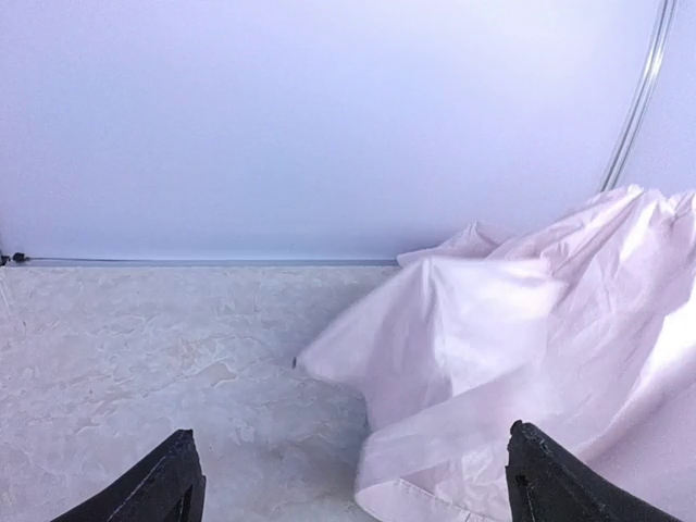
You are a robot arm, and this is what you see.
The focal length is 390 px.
Give the 3D distance separating the spot at (x=346, y=281) and the spot at (x=491, y=189). (Unit: cm) Answer: 31.9 centimetres.
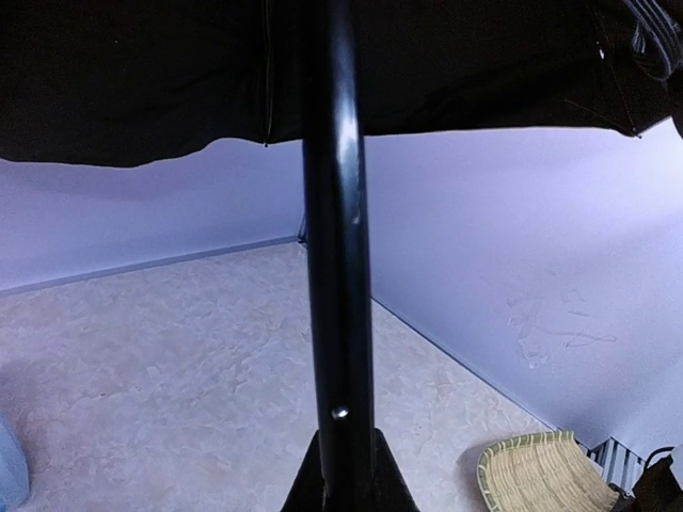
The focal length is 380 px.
Give the 3D distance separating the spot at (x=42, y=401) and the spot at (x=581, y=181). (Unit: cm) Answer: 73.4 centimetres.
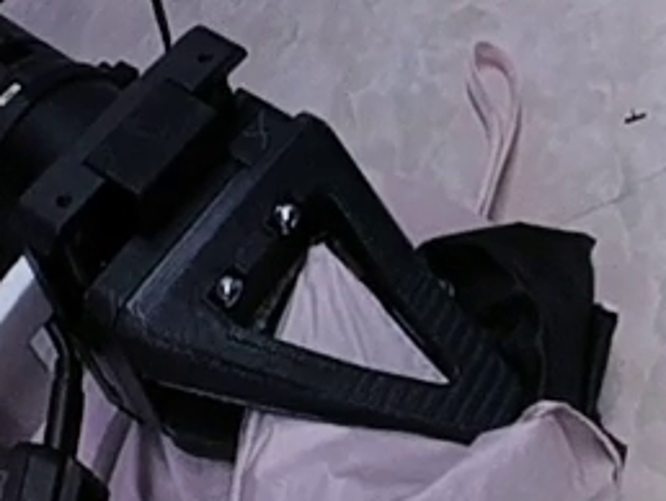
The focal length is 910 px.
Give the 3D distance separating the spot at (x=238, y=76) and the spot at (x=16, y=344). (Unit: cm) Answer: 19.5 centimetres.
